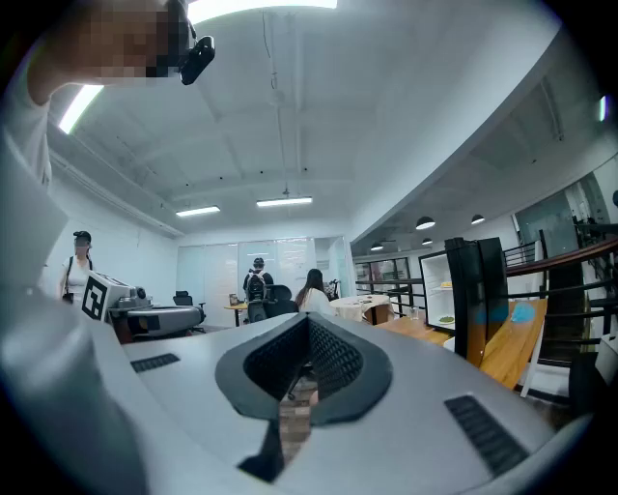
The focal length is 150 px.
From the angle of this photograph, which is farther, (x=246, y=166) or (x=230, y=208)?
(x=230, y=208)

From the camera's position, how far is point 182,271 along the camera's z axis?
11.482ft

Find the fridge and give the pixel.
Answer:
(464, 289)

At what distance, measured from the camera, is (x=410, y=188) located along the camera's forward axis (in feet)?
5.353

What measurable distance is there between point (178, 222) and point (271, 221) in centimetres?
325.6

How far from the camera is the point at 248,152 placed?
8.425 ft

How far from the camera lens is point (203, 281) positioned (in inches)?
136.35

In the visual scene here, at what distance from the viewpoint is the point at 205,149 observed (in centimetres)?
227.3

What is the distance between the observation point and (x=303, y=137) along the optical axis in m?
2.446

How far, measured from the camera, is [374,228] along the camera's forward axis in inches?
118.66

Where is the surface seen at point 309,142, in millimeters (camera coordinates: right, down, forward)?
(-11, -1997, 2557)

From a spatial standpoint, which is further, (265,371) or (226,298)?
(226,298)

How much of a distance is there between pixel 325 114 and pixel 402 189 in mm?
1789

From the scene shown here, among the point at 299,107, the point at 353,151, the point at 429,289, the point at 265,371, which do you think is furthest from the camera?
the point at 353,151

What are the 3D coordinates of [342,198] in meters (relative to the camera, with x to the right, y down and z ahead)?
(0.975, -1.353, 4.248)

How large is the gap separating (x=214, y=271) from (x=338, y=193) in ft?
13.455

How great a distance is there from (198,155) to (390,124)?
3662 mm

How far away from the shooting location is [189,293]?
3.330m
